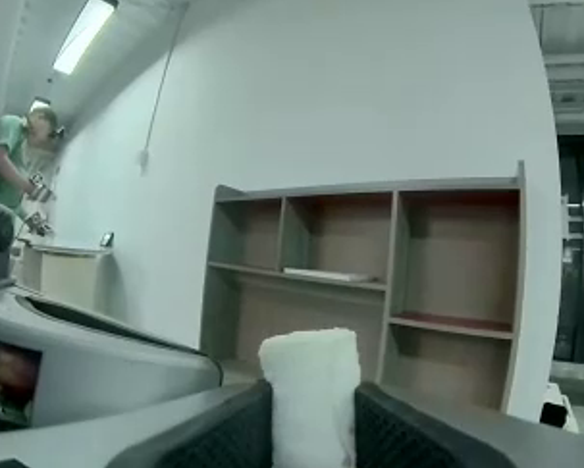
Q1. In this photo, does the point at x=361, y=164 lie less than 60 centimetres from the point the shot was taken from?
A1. No.

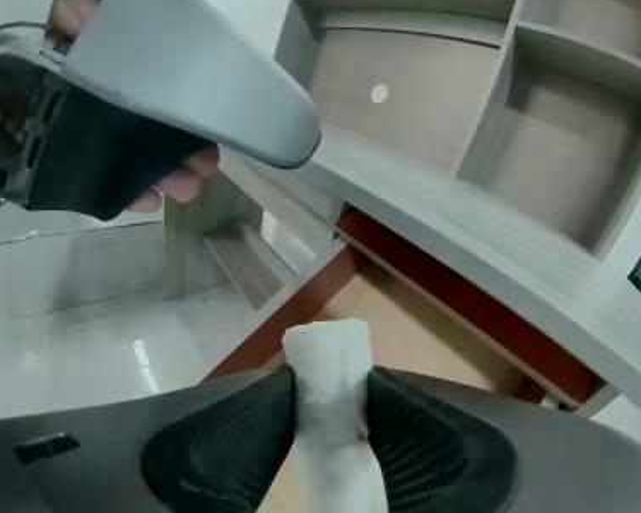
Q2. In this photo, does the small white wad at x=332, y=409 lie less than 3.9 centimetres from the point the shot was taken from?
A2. No.

